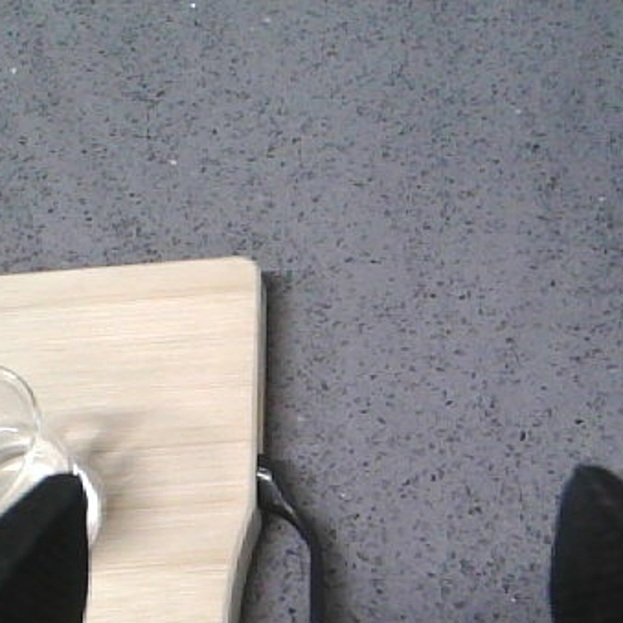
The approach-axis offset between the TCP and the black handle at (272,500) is 14.9cm.
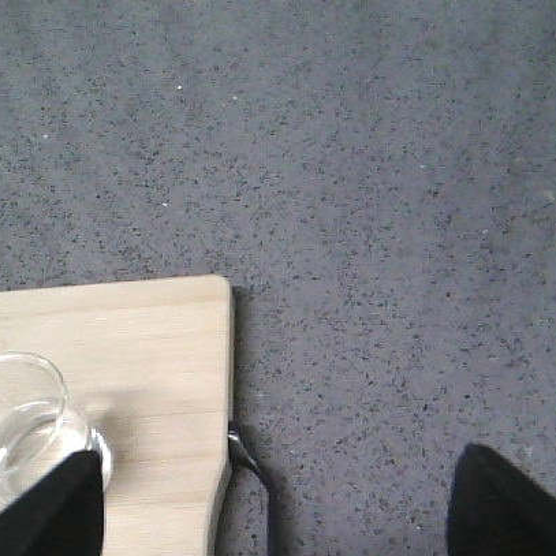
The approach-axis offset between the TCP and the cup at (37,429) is 13.9cm.
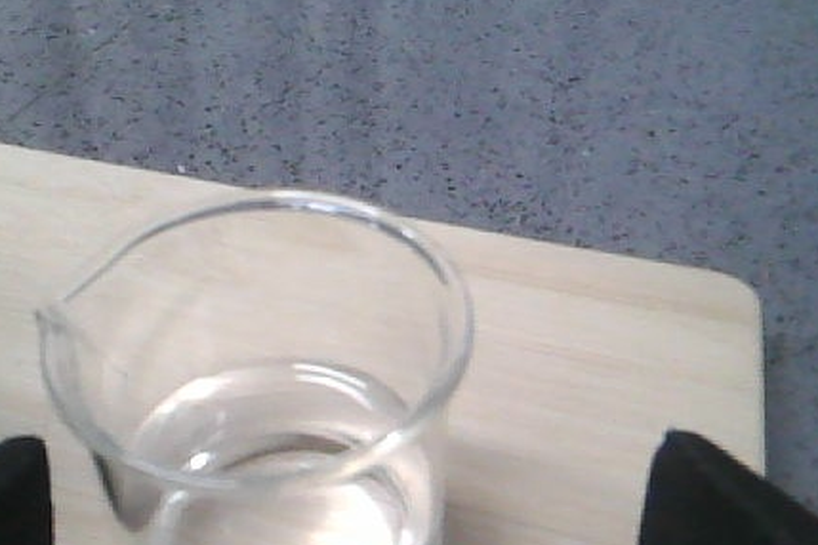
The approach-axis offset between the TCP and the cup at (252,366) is 2.5cm.
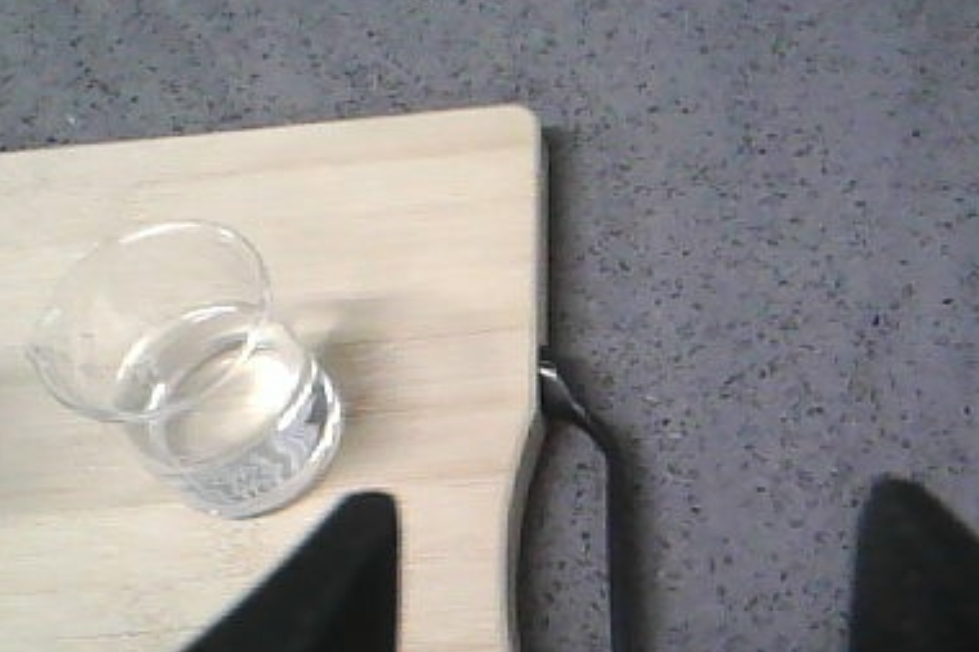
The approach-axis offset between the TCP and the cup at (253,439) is 15.4cm.
